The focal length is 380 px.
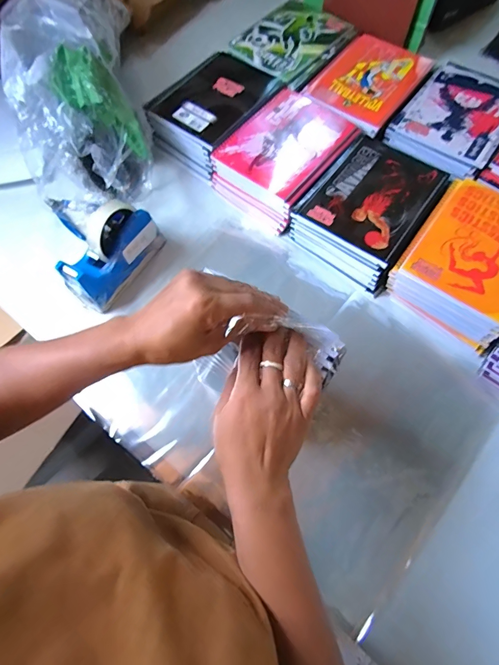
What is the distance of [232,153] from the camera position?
23.50 inches

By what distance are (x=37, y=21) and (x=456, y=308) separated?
0.771 m

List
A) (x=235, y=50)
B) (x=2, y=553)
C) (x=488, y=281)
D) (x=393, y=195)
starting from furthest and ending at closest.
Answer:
(x=235, y=50) > (x=393, y=195) > (x=488, y=281) > (x=2, y=553)

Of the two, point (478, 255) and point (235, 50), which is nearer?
point (478, 255)

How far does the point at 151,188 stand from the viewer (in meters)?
0.668

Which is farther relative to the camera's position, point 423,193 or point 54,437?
point 54,437

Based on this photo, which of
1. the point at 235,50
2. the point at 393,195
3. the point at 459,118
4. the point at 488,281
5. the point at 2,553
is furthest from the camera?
the point at 235,50

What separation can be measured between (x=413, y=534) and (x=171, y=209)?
1.947 ft

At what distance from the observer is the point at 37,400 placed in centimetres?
30.1

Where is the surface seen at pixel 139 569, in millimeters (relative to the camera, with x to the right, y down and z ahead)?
(-70, 152, 241)

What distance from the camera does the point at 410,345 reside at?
0.539m

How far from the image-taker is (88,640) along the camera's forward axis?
0.639 feet

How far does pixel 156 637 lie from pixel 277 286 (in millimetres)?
463

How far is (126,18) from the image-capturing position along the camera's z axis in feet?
2.533

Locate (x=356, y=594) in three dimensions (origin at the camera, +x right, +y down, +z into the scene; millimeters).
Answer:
(119, 293, 420)

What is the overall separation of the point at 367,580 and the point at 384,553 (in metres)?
0.035

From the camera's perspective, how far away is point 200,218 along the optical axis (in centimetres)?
64.2

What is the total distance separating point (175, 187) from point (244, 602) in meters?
0.616

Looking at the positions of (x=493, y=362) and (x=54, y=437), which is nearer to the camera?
(x=493, y=362)

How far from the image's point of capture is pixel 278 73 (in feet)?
2.211

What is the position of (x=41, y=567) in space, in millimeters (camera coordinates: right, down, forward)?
(-118, 134, 214)

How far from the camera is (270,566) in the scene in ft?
0.914

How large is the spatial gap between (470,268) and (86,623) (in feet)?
1.788
